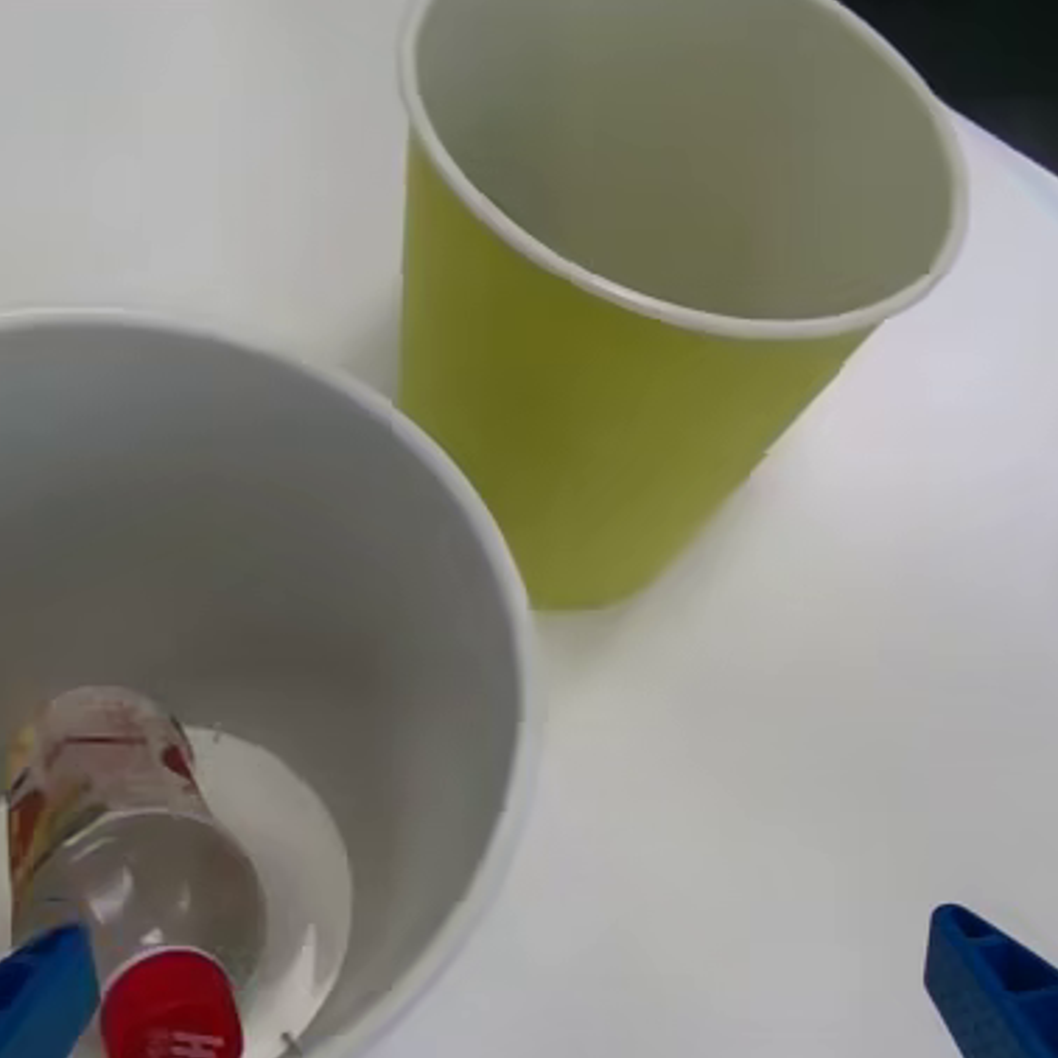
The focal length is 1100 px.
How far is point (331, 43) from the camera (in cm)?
68.5
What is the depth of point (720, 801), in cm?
50.9
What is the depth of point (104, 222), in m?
0.58
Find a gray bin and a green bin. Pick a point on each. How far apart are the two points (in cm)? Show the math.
Gray bin: at (454, 661), depth ~ 31.0 cm
Green bin: at (642, 412), depth ~ 38.3 cm
Offset across the image ~ 10.5 cm
Depth offset = 38.3 - 31.0 = 7.3 cm
Total distance = sqrt(offset across the image**2 + depth offset**2) = sqrt(10.5**2 + 7.3**2) = 12.8 cm
